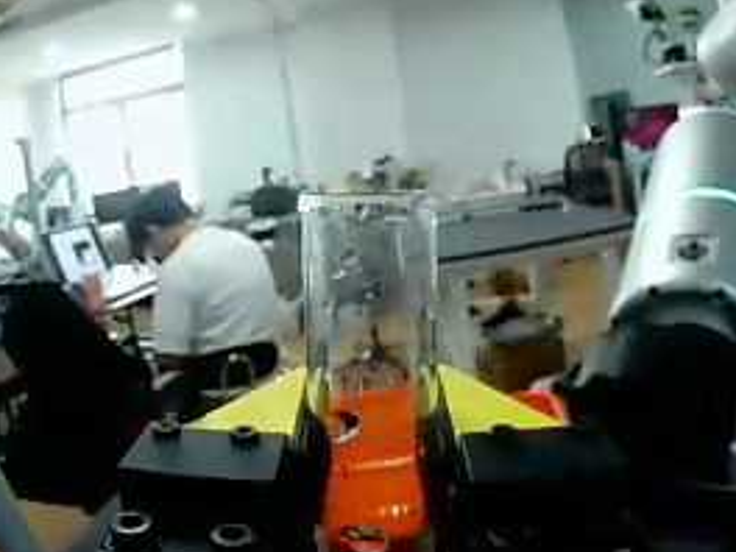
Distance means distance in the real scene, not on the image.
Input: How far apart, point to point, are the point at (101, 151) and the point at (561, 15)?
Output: 456.1 cm
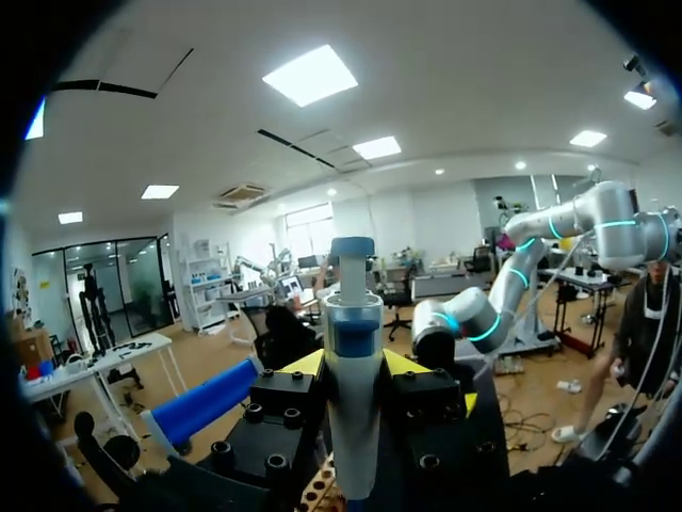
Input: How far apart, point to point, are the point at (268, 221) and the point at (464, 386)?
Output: 656.6 cm
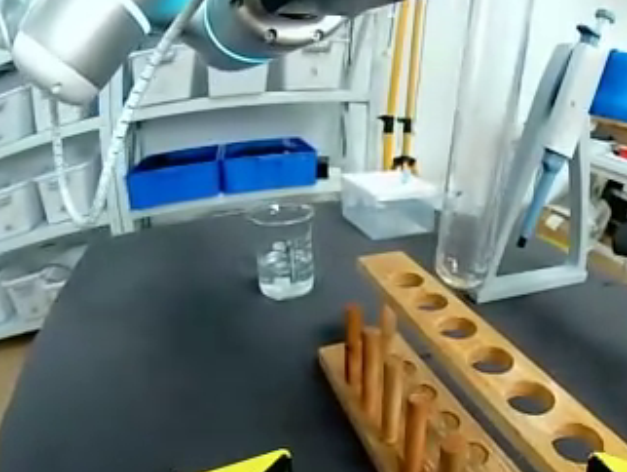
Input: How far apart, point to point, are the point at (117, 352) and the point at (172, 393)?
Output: 9.8 cm
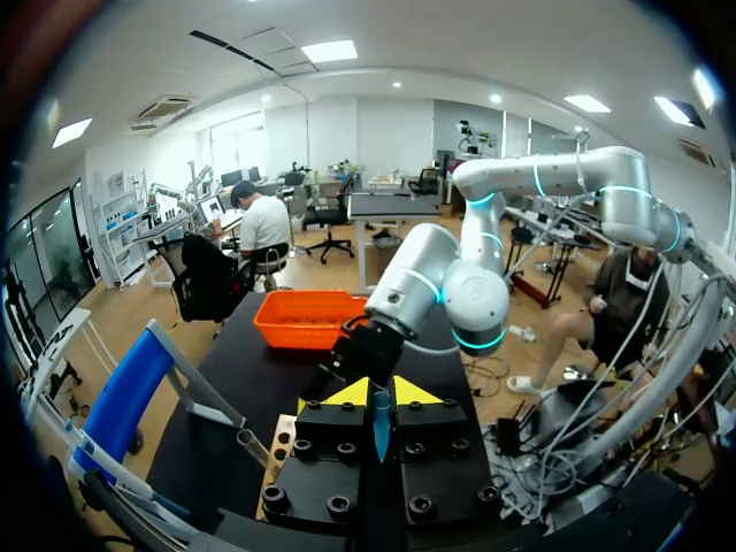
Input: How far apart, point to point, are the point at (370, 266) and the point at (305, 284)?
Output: 68.9 cm
